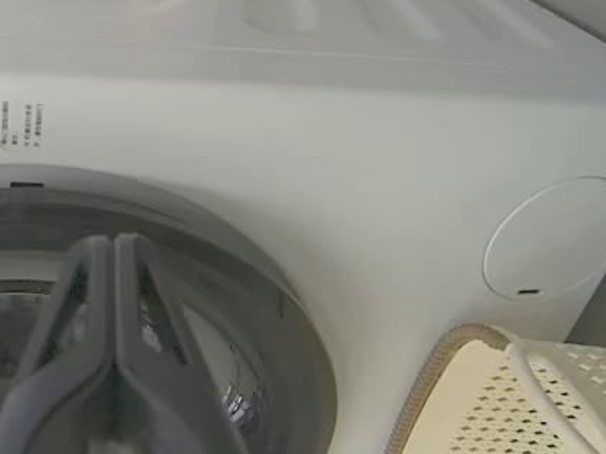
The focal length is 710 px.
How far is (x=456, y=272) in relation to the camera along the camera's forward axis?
1.864 ft

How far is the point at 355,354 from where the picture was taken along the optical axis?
60.3cm

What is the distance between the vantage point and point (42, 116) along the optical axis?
38.0 cm

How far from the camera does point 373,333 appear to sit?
0.59 meters

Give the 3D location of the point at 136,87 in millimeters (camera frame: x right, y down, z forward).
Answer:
(-90, -78, 388)

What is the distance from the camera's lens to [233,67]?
16.51 inches

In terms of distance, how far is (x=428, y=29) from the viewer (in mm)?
539

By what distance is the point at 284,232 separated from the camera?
49.5 centimetres

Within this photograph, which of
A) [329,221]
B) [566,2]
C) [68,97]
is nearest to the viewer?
[68,97]

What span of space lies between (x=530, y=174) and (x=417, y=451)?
0.28 metres

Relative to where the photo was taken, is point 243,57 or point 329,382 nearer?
point 243,57

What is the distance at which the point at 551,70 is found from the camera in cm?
53.1

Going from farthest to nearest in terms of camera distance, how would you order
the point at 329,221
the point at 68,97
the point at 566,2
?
the point at 566,2
the point at 329,221
the point at 68,97

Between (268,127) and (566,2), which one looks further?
(566,2)

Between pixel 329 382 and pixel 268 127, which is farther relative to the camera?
pixel 329 382

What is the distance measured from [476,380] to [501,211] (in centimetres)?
16.6

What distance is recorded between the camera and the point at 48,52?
38.0cm

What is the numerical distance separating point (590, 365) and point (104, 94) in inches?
12.59

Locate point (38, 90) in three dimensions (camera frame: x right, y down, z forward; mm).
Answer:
(-143, -74, 369)

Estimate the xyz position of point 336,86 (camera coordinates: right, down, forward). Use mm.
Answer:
(19, -83, 435)

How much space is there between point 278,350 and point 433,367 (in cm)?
16.6

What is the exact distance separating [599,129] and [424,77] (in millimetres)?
122

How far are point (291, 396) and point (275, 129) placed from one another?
0.709ft
